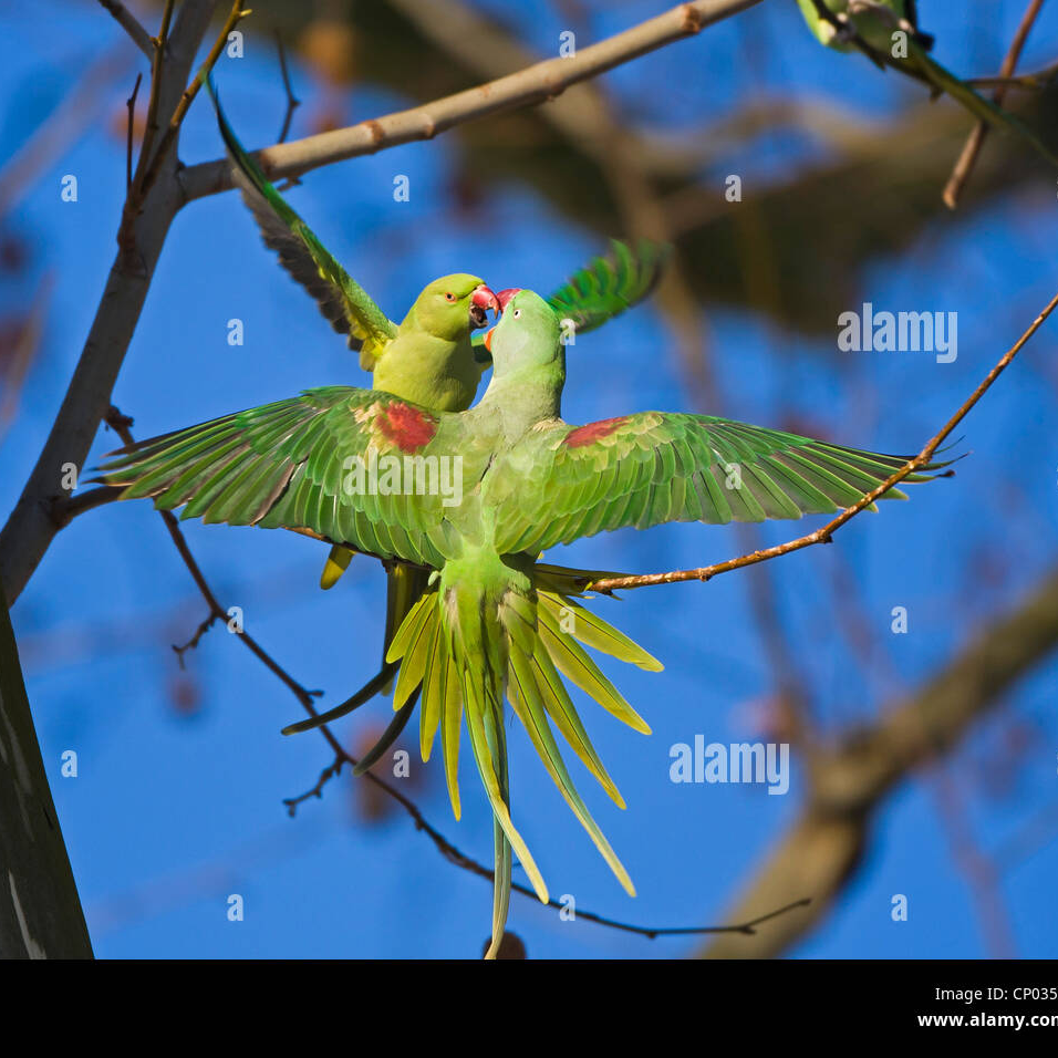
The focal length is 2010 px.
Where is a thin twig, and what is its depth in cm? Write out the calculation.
Location: (346, 757)
Opposite edges: (105, 417), (749, 930)
Size in pixels = √((749 − 105)² + (930 − 417)²) = 823 px
Actual size ≈ 62.9 cm
Depth = focal length × actual size ÷ size in pixels = 2010 × 62.9 ÷ 823 = 153.6 cm
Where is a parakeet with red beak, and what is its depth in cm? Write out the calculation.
Location: (495, 532)
Opposite edges: (110, 481), (921, 475)
Size in pixels = √((921 − 110)² + (481 − 475)²) = 811 px
Actual size ≈ 50.5 cm
Depth = focal length × actual size ÷ size in pixels = 2010 × 50.5 ÷ 811 = 125.2 cm
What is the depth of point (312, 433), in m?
1.276
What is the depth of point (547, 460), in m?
1.250
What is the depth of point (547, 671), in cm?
127.8
